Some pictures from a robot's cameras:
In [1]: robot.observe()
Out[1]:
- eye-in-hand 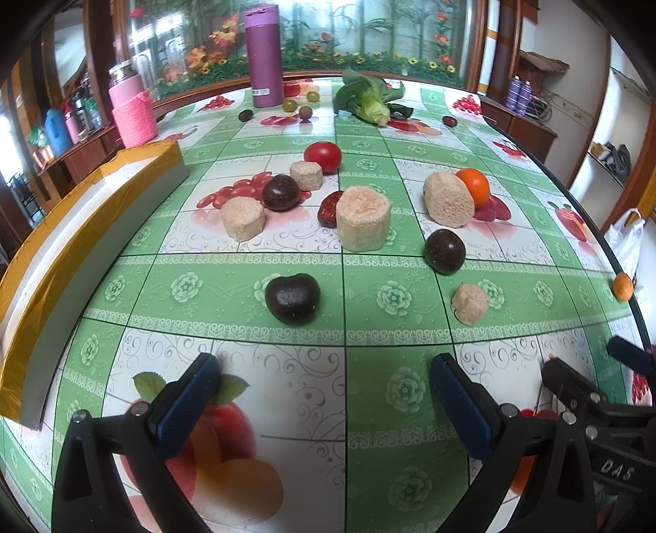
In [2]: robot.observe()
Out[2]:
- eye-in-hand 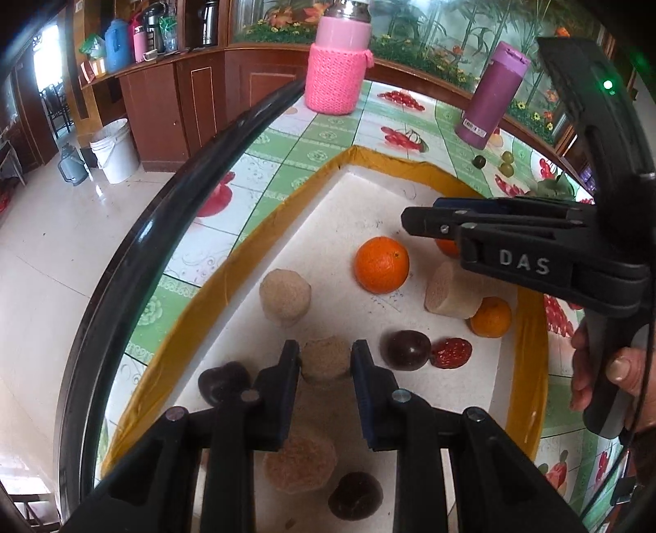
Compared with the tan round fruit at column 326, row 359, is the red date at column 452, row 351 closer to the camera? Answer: no
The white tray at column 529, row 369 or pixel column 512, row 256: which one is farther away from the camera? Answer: white tray at column 529, row 369
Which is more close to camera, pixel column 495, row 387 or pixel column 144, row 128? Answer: pixel column 495, row 387
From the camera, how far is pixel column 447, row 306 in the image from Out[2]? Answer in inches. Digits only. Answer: 5.6
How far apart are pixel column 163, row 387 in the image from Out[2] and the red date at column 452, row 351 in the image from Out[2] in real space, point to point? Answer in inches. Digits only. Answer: 6.3
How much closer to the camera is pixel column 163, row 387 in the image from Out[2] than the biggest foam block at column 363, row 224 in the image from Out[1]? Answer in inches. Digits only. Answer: 1.5
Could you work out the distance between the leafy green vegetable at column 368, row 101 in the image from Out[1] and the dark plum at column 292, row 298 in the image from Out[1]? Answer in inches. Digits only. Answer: 12.7
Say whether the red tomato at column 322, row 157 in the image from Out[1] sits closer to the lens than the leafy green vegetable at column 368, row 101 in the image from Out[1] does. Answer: yes
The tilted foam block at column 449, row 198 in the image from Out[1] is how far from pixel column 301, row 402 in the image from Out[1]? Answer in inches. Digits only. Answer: 6.3
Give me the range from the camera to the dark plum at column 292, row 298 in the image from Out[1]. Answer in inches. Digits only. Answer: 4.5
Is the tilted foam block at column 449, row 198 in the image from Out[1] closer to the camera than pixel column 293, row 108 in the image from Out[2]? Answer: yes
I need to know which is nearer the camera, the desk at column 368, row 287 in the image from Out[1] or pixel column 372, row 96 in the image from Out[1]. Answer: desk at column 368, row 287 in the image from Out[1]
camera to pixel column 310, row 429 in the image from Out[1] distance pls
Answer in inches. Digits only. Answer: 3.7
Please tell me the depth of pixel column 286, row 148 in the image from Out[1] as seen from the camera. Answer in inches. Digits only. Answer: 9.7
